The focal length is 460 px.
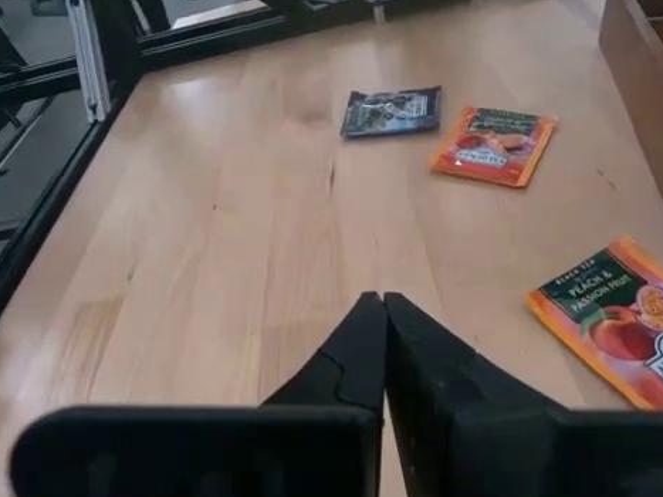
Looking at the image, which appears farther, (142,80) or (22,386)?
(142,80)

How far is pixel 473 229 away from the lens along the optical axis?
0.264 metres

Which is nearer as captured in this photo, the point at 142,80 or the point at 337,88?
the point at 337,88

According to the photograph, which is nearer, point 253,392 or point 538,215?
point 253,392

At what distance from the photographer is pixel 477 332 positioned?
8.54 inches

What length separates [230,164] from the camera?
14.64 inches

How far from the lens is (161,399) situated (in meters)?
0.228

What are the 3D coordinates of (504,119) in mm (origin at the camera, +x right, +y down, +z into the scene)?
(123, -91, 325)

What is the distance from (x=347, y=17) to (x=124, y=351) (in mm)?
441

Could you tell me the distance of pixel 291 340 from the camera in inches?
9.33

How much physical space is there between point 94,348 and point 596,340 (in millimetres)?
258

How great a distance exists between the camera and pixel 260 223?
1.013 ft

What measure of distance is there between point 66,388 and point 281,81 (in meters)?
0.336

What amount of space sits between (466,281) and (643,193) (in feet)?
0.380

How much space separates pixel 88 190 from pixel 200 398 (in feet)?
0.826

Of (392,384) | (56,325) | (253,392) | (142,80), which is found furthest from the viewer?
(142,80)

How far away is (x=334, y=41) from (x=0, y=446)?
0.457 meters

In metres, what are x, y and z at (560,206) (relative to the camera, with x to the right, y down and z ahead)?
(0.130, -0.024, 0.262)

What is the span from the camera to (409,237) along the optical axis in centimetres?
27.0

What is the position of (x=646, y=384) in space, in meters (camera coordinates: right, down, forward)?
(0.125, 0.054, 0.181)

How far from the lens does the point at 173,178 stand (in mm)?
375

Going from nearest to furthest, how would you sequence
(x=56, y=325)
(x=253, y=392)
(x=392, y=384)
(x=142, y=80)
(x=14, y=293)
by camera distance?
(x=392, y=384) → (x=253, y=392) → (x=56, y=325) → (x=14, y=293) → (x=142, y=80)

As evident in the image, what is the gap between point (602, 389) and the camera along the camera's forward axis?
0.611 ft
